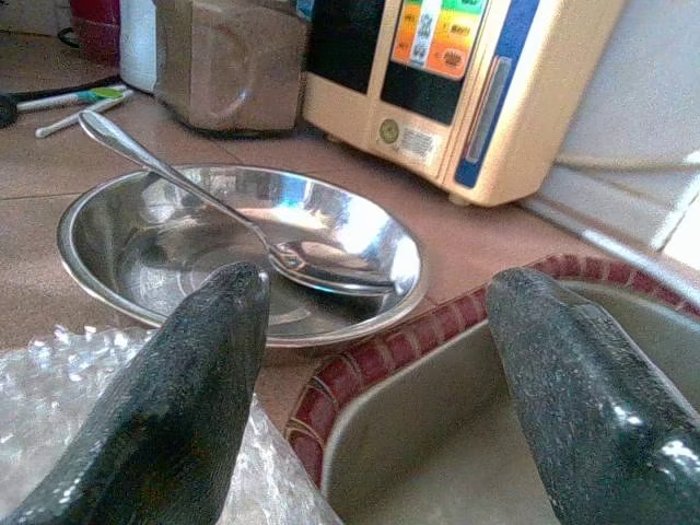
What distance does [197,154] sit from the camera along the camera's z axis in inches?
13.68

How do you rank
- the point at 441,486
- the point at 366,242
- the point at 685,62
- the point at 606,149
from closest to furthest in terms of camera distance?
1. the point at 366,242
2. the point at 441,486
3. the point at 685,62
4. the point at 606,149

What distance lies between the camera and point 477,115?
30.1cm

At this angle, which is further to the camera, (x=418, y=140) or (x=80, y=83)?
(x=80, y=83)

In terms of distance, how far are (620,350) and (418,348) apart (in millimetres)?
154

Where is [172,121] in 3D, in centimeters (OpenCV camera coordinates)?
(-16.1, -12.4, 40.0)

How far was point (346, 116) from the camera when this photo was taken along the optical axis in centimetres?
38.2

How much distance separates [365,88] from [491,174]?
13.0 centimetres

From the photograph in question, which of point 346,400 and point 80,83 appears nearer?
point 346,400

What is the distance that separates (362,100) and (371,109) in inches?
0.50

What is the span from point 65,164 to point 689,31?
1.545 feet

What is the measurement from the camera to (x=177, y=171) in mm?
243

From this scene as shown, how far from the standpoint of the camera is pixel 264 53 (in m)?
0.362

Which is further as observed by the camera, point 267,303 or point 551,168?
point 551,168

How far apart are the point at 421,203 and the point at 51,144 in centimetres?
27.5

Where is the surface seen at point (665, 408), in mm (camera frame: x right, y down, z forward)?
(41, 20, 56)

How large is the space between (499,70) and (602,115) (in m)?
0.167

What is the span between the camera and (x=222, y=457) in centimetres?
7.1

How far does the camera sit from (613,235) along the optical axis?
386 mm

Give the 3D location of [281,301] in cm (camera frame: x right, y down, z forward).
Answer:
(-3.2, 2.2, 21.2)

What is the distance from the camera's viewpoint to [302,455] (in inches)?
5.79

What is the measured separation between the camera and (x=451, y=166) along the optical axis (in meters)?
0.323

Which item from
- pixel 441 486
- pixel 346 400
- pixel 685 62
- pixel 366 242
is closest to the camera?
pixel 346 400
